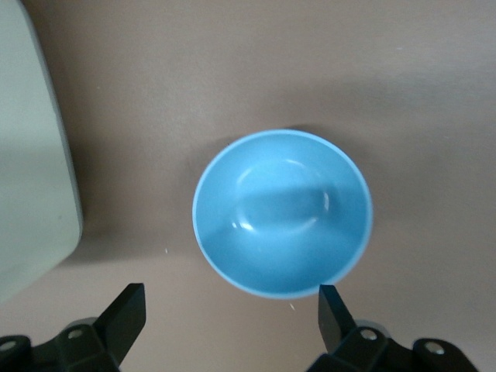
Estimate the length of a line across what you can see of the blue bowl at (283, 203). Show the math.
Real size ≈ 13.2 cm
Edges: (204, 255), (359, 171)
Size in pixels = √((359 - 204)² + (255 - 171)²) = 176 px
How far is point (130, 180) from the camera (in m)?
0.277
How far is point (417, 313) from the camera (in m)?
0.295
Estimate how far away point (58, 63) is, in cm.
25.3
